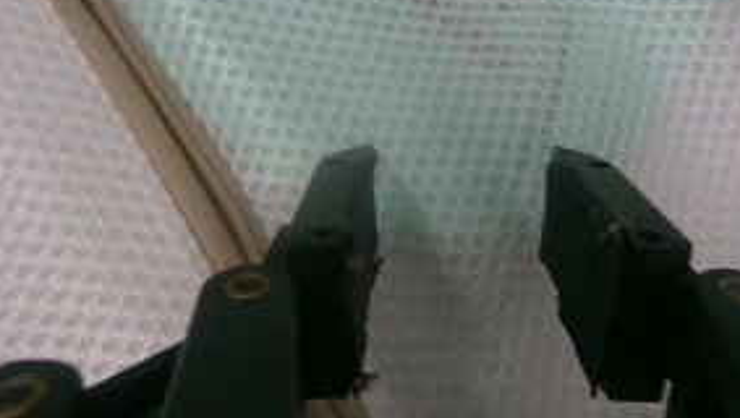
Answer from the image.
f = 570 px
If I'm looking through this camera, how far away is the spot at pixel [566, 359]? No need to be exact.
4 in.

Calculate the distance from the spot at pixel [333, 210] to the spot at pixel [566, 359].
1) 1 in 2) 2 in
2

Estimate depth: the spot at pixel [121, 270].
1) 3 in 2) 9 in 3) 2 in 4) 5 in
4

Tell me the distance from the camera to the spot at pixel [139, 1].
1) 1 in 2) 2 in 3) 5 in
3

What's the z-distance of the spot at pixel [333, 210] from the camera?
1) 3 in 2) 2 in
1

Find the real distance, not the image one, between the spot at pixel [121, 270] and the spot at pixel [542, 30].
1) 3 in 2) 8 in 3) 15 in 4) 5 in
4

